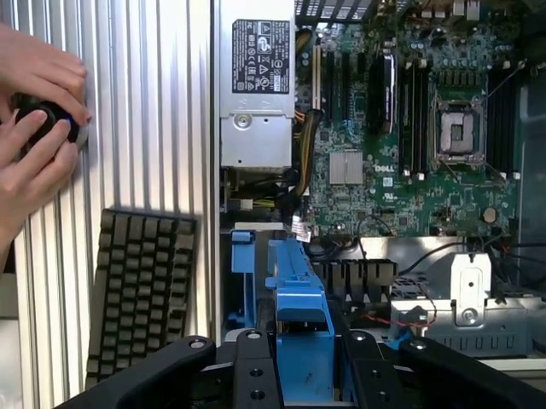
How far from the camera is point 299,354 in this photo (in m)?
0.112

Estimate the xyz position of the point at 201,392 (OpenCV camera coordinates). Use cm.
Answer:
(-2.0, 5.3, 9.5)

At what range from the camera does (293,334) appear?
0.114 m

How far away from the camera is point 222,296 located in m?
0.353

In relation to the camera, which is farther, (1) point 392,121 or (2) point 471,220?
(2) point 471,220

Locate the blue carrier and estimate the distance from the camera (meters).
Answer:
(299, 289), 0.132 meters

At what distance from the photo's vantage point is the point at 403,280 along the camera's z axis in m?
0.460

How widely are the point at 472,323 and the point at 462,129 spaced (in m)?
0.255

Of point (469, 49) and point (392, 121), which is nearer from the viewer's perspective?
point (392, 121)

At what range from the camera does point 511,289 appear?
1.370 feet

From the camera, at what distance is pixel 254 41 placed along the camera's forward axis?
11.54 inches

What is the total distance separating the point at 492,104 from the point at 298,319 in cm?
48.5

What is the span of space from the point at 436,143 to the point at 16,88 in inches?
20.67

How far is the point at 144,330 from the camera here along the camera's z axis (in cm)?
43.9

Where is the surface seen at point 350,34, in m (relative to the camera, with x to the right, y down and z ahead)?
(0.104, -0.233, 0.446)

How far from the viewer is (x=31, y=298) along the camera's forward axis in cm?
46.4

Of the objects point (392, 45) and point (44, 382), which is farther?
point (44, 382)

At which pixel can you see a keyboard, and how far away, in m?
(140,289), 0.436 m

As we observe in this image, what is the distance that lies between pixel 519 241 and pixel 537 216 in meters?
0.045
